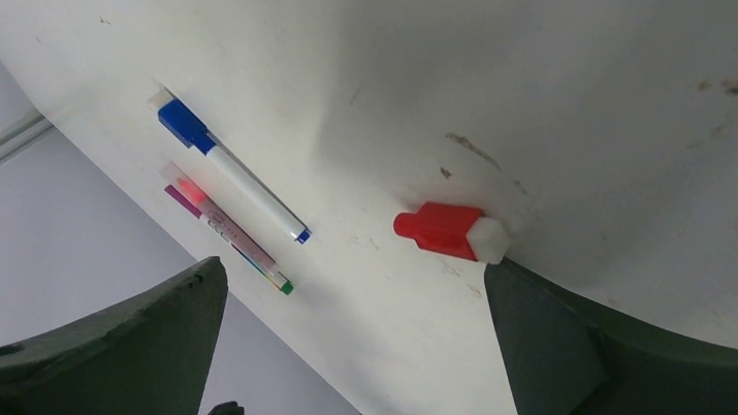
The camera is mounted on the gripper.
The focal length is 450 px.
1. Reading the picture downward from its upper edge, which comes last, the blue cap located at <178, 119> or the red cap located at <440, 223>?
The red cap.
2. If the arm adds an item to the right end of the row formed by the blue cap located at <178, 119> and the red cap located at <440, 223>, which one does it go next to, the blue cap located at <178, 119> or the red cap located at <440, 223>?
The red cap.
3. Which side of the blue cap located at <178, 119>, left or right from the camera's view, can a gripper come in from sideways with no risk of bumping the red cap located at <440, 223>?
Left.
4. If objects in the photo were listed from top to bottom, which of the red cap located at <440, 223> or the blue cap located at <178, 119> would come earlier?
The blue cap.
